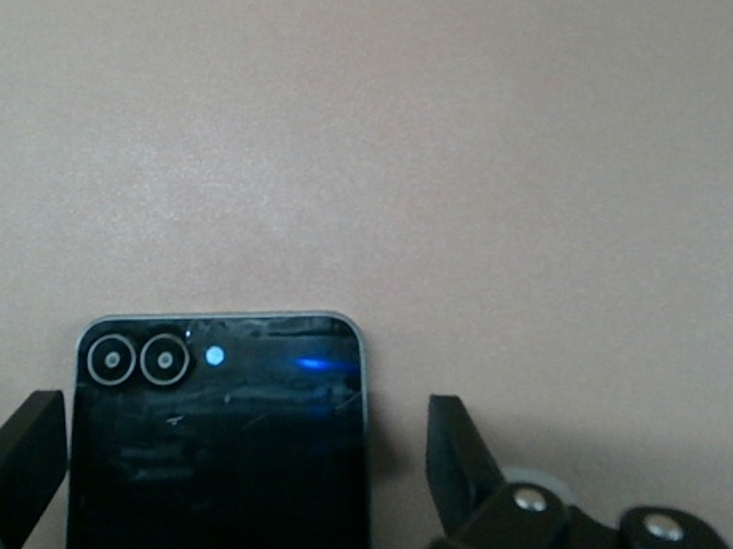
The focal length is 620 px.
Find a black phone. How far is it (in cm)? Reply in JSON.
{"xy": [219, 426], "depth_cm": 15.0}
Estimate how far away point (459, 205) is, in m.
0.17
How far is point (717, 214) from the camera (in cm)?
16.6
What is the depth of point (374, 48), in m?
0.18
